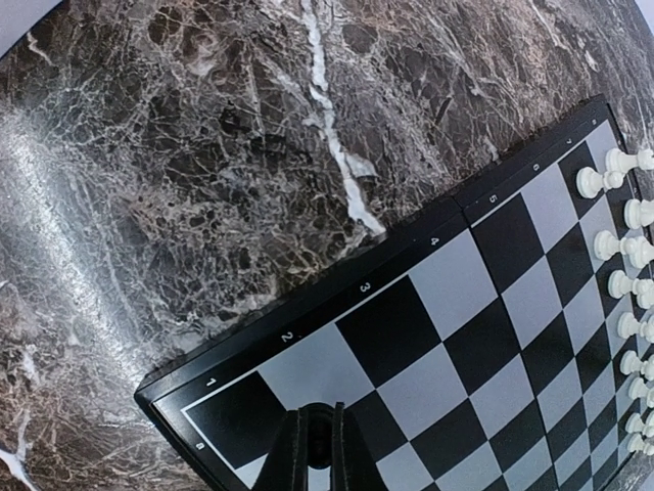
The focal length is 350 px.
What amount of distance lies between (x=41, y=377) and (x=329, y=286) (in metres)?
0.133

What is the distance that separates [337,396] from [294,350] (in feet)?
0.081

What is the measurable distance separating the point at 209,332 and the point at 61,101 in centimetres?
11.6

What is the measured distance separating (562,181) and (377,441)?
14.4cm

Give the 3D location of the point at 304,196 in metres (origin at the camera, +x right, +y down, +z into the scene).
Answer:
(-0.005, -0.019, 0.132)

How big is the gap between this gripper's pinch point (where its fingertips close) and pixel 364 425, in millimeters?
38

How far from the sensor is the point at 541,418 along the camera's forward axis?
0.141 metres

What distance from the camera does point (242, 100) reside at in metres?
0.126

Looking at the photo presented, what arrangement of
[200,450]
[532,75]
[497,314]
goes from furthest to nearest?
1. [532,75]
2. [497,314]
3. [200,450]

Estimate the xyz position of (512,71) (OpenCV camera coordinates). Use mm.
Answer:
(103, -92, 149)

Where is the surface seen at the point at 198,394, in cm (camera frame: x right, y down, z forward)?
(-4.2, 5.2, 11.1)

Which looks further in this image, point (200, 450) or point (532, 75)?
point (532, 75)

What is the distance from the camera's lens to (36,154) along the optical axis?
11.0 centimetres

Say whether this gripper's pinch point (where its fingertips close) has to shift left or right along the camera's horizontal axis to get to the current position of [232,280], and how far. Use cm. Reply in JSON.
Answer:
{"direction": "left", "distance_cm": 3.2}

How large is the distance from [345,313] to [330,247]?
0.091 feet

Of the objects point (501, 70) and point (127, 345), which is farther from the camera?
point (501, 70)

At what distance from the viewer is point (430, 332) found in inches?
4.96

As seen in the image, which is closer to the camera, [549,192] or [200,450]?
[200,450]

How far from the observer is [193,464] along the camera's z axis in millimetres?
111

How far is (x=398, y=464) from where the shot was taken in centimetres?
12.6

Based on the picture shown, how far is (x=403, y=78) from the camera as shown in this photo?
0.138 metres

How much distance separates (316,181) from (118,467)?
0.156 m

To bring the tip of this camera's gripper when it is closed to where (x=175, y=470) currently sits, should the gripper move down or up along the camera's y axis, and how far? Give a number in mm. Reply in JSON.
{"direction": "down", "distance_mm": 47}

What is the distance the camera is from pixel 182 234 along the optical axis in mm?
124

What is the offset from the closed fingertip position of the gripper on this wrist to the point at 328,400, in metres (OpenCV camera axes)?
(0.004, 0.004, 0.026)

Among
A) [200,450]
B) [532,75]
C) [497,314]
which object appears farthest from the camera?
[532,75]

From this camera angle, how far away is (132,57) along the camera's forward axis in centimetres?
11.7
